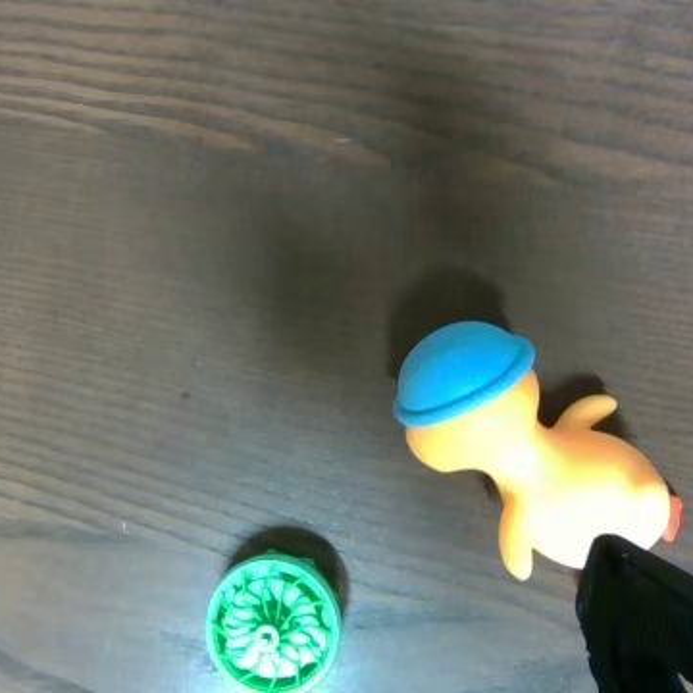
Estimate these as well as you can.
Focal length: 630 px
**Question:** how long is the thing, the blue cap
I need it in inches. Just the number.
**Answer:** 1.9

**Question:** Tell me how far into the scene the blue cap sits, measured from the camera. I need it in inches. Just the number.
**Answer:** 8.4

